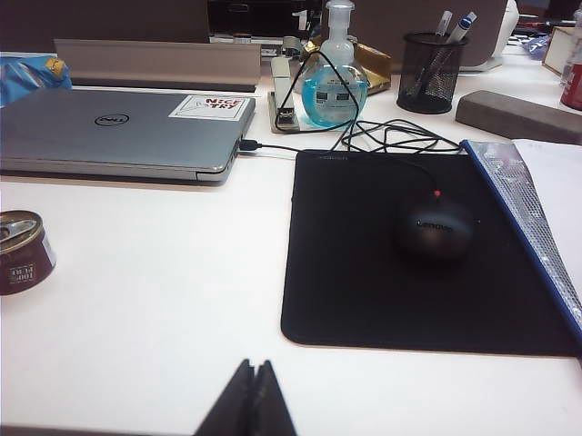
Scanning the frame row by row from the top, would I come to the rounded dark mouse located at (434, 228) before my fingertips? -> Yes.
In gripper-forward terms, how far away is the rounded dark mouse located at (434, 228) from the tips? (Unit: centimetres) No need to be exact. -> 21 centimetres.
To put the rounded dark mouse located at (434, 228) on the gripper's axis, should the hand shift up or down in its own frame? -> Shift down.
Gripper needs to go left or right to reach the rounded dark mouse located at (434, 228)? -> Pretty sure it's right.
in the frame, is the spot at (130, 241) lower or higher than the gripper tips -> In the frame, the spot at (130, 241) appears higher than the gripper tips.
